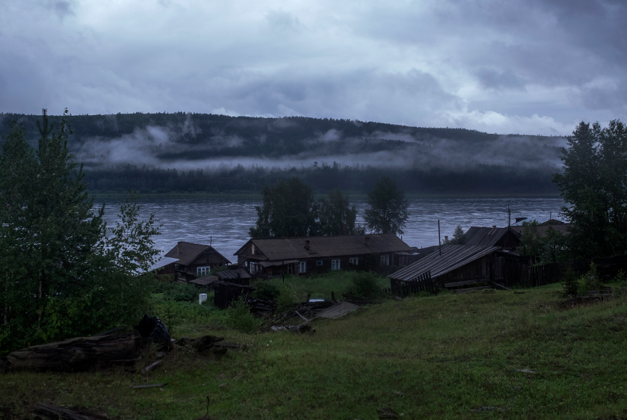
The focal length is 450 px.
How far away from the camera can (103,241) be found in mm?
13982

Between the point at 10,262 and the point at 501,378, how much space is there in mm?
12466

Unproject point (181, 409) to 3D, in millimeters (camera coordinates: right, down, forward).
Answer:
(-2622, 3951, 8863)

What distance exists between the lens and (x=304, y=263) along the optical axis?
56.1 meters

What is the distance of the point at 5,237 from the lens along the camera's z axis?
1228 centimetres

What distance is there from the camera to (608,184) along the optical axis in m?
30.4

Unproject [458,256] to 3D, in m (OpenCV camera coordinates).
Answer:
(11.00, 3.55, 34.08)

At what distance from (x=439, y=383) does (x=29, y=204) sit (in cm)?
1207

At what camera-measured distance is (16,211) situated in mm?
12595

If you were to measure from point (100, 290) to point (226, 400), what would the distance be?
5.85 metres

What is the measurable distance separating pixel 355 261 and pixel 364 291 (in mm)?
28095

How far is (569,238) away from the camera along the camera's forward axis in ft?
103

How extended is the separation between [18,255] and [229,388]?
274 inches

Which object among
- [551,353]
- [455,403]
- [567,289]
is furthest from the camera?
[567,289]

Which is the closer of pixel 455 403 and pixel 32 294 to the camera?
pixel 455 403

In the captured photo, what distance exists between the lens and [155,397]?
9.61 m

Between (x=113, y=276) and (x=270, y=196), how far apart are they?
62.1 metres

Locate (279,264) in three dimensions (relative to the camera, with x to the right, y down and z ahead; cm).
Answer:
(-414, 653, 5383)

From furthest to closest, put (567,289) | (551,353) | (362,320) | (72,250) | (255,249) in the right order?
(255,249)
(362,320)
(567,289)
(72,250)
(551,353)

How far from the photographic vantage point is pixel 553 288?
25169mm

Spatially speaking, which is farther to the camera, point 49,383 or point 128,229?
point 128,229

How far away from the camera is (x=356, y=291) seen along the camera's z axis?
105ft
